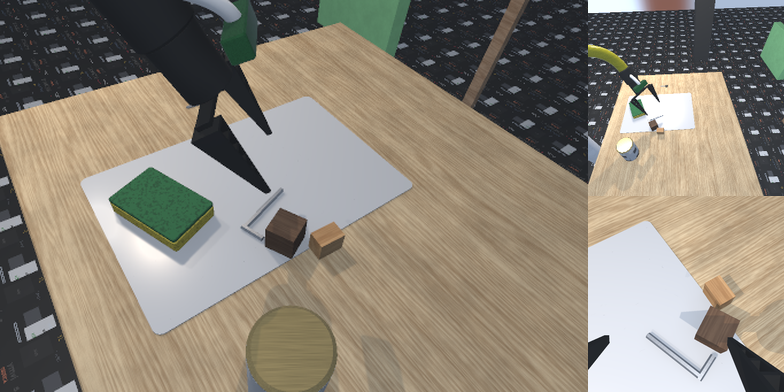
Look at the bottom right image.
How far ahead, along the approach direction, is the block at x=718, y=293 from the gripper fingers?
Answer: About 9.3 cm
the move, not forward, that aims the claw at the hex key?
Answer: 0.8 cm to the right / 5.6 cm down
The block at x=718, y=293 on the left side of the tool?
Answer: No
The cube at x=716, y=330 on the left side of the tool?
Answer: No
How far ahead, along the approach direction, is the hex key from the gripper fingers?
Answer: About 6.9 cm
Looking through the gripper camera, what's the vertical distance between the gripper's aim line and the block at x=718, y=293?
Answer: 2.5 cm up
